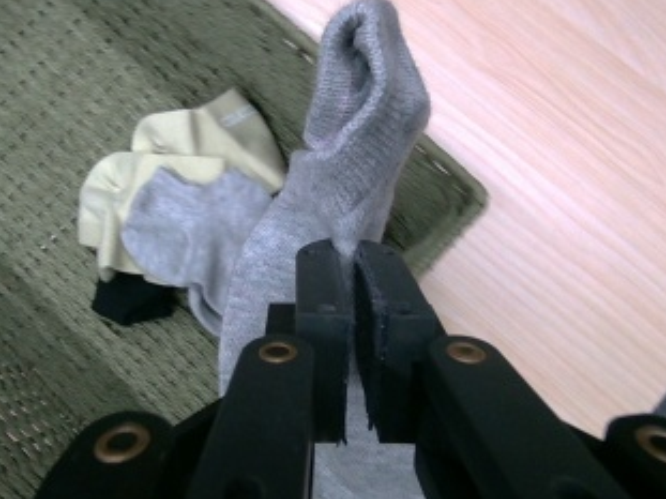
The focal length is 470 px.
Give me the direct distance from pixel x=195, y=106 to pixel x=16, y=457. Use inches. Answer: 9.5
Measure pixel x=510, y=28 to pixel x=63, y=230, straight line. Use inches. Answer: 13.7
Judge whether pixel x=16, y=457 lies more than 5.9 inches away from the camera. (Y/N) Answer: Y.
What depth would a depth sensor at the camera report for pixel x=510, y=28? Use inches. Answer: 13.3
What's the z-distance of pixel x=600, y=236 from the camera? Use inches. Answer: 12.8
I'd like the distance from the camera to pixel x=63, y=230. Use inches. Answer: 12.5
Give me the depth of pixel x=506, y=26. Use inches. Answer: 13.3
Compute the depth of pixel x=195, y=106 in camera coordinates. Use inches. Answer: 12.8
